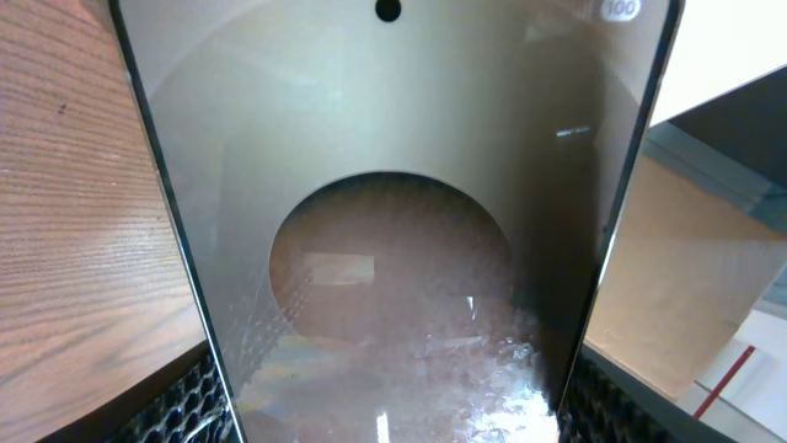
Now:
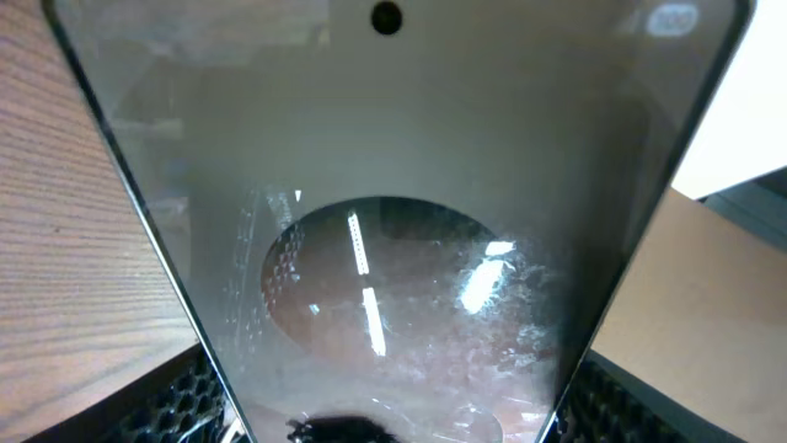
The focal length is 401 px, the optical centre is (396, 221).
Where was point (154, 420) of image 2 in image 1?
on the gripper
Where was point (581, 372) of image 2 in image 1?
on the gripper
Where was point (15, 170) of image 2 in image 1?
[146, 185]
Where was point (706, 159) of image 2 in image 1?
hidden
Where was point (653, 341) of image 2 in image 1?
hidden
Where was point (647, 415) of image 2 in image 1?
on the gripper
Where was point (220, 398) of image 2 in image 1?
on the gripper
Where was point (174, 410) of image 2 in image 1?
on the gripper
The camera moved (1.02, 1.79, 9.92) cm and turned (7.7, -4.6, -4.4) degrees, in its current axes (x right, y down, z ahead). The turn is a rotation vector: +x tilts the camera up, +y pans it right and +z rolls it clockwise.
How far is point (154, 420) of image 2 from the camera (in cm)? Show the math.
Match in image 1: it moves with the camera, so can't triangulate
Depth ≈ 6.8 cm
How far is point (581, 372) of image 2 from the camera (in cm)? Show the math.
Match in image 1: it moves with the camera, so can't triangulate
Depth ≈ 8.5 cm
